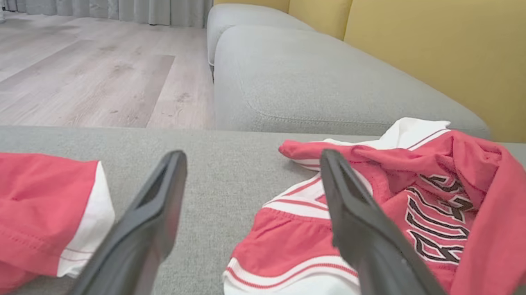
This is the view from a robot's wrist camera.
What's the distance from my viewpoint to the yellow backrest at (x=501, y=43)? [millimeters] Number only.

772

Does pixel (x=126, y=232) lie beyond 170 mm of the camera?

Nope

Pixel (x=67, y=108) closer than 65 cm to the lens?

Nope

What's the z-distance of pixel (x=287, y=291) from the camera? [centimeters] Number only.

19.5

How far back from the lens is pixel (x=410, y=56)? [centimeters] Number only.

111.1

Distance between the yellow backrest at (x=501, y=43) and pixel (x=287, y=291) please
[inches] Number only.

33.4

